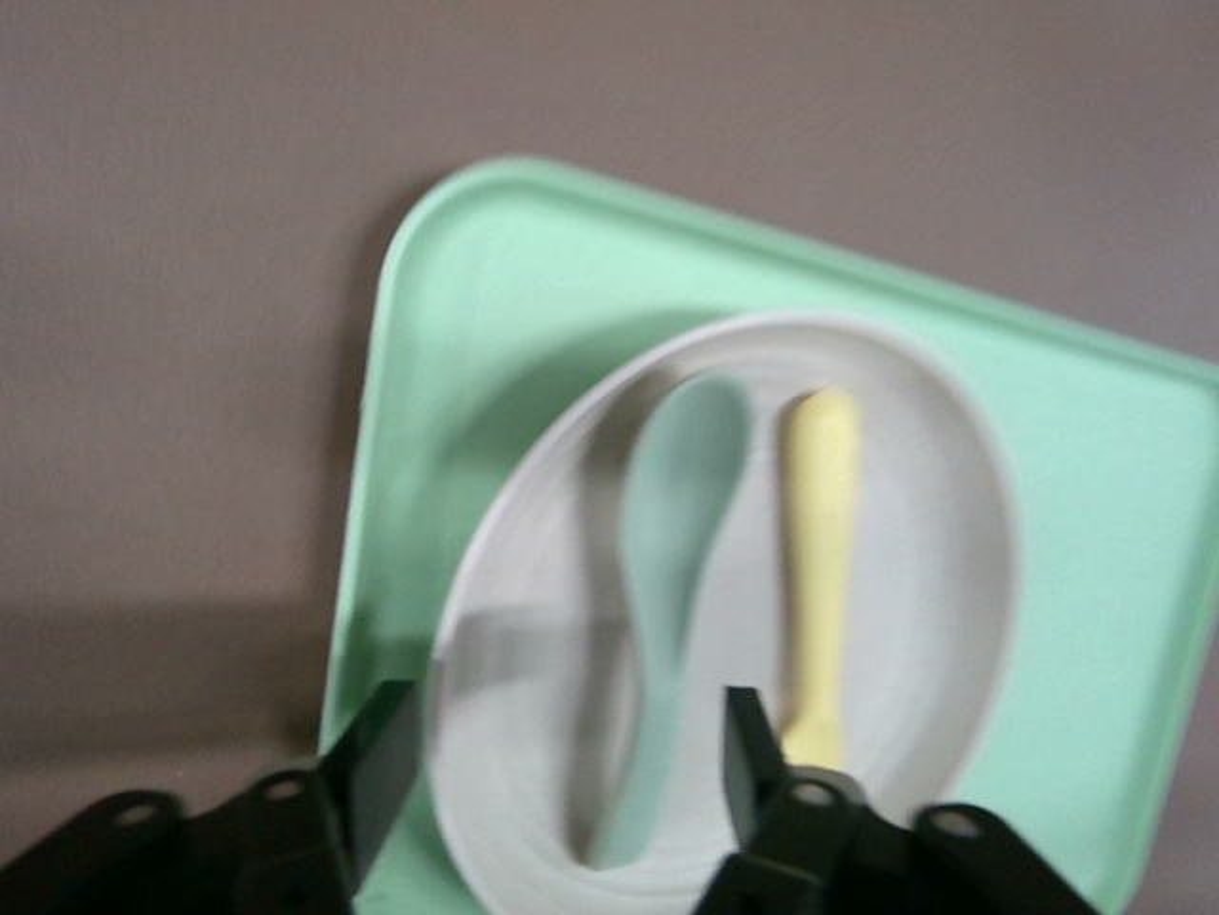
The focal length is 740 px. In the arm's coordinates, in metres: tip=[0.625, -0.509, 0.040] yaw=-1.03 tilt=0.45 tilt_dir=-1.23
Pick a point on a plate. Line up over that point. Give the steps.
Plate: pixel (530, 704)
Where the gripper would land: (528, 691)
Gap right in the picture ≈ 0.001 m
Gap up in the picture ≈ -0.004 m
Picture right, in the arm's axes = (cos(yaw), sin(yaw)) = (cos(-1.03), sin(-1.03)) = (0.515, -0.857)
Picture up, in the arm's axes = (-sin(yaw), cos(yaw)) = (0.857, 0.515)
Move = gap right · picture right + gap up · picture up = 0.001 · (0.515, -0.857) + (-0.004) · (0.857, 0.515) = (-0.003, -0.003) m
Target = tip + move = (0.625, -0.509) + (-0.003, -0.003) = (0.622, -0.512) m
Length of the move = √((-0.003)² + (-0.003)²) = 0.004 m
Lined up already (within 0.02 m)? 0.004 < 0.02, so yes
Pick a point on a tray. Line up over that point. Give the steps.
Tray: pixel (536, 275)
Where the gripper would land: (528, 691)
Gap right in the picture ≈ 0.008 m
Gap up in the picture ≈ 0.104 m
Picture right, in the arm's axes = (cos(yaw), sin(yaw)) = (cos(-1.03), sin(-1.03)) = (0.515, -0.857)
Picture up, in the arm's axes = (-sin(yaw), cos(yaw)) = (0.857, 0.515)
Move = gap right · picture right + gap up · picture up = 0.008 · (0.515, -0.857) + 0.104 · (0.857, 0.515) = (0.093, 0.047) m
Target = tip + move = (0.625, -0.509) + (0.093, 0.047) = (0.718, -0.462) m
Length of the move = √(0.093² + 0.047²) = 0.104 m
Lined up already (within 0.02 m)? 0.104 ≥ 0.02, so no
